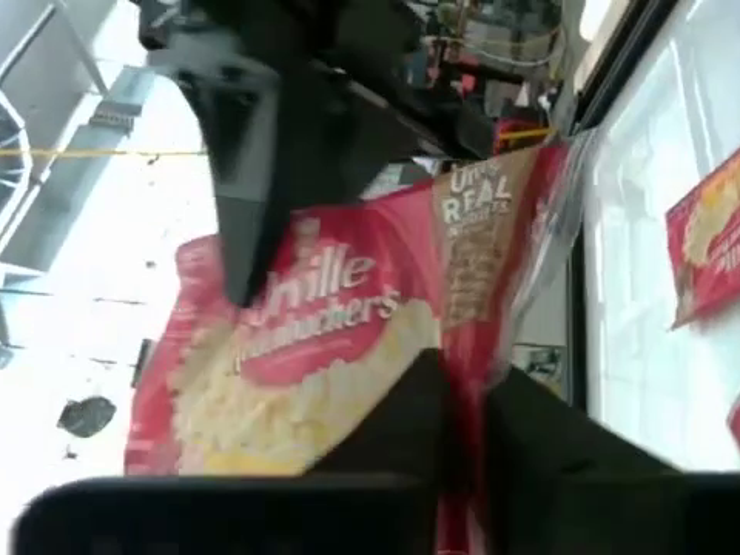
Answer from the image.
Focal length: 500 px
**whats closer to the camera point (699, 147) or point (640, 187)**
point (699, 147)

**Let me check the distance from point (620, 390) to point (309, 437). Answer in millimeters.**
385 mm

**For my depth test, please say which of point (309, 437) and point (492, 62) is the farther object.**
point (492, 62)

**I'd like the distance from the camera to point (620, 390). Answer in millimeters.**
431 mm

